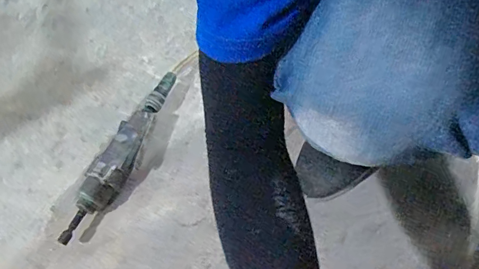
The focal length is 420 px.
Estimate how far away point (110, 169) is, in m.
0.611
